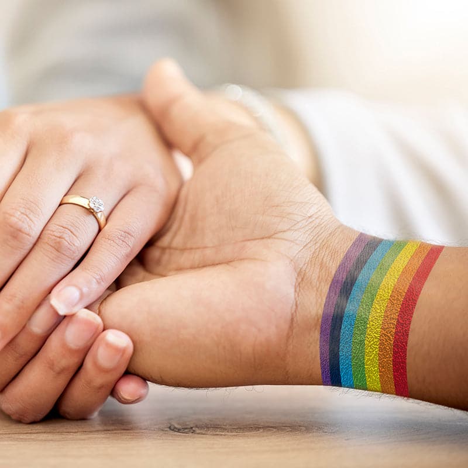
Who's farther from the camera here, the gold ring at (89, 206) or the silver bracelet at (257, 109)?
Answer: silver bracelet
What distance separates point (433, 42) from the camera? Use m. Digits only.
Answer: 0.713
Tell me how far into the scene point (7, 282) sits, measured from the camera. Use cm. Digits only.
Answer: 36.5
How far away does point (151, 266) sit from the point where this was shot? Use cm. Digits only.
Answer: 40.7
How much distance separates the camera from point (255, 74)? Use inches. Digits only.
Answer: 27.9
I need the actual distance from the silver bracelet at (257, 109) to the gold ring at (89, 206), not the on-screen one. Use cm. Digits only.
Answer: 17.6
